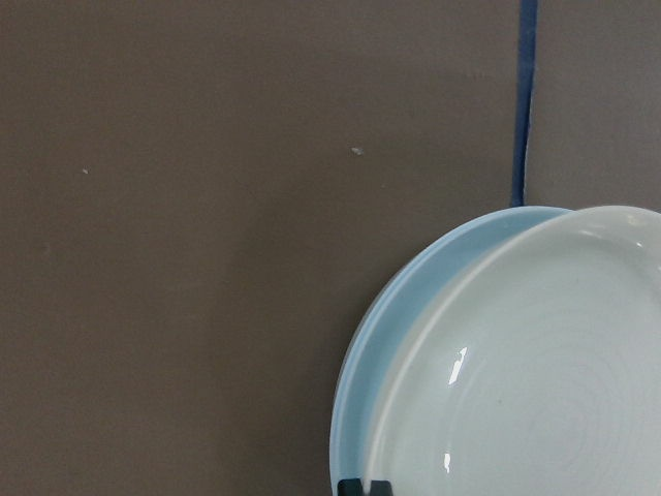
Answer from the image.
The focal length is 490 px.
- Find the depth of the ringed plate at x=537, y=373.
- Somewhere near 17.6 cm.
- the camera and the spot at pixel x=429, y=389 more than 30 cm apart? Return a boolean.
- false
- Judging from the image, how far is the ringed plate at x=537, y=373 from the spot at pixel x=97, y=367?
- My estimate is 15.7 cm.
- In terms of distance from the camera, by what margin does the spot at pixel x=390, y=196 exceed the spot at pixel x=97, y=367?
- 3.5 cm, approximately.
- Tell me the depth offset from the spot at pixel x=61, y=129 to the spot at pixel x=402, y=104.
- It's 4.2 cm deeper.
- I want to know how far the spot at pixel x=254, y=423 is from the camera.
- About 19.2 cm from the camera.
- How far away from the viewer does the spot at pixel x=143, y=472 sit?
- Somewhere near 17.9 cm.
